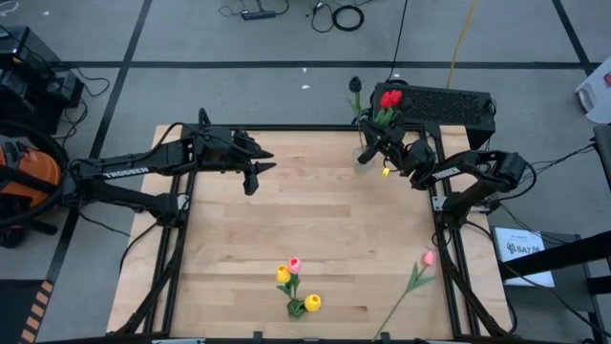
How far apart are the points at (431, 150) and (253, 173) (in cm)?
48.2
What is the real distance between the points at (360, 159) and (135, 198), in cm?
63.9
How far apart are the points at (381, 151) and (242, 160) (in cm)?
42.0
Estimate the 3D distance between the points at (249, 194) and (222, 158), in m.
0.11
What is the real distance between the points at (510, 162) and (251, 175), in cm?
59.3
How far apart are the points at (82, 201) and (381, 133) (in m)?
0.80
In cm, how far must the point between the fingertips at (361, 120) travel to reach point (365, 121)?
1.3
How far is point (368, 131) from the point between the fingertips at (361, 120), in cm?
4.3
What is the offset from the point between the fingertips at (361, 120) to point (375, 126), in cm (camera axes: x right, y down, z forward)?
4.1, 1.9, -1.0
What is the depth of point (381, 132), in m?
0.92
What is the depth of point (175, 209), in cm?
91.6
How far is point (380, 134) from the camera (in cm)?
92.8
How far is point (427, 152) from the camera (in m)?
0.83
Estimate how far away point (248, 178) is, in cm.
74.5
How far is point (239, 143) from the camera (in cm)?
73.6
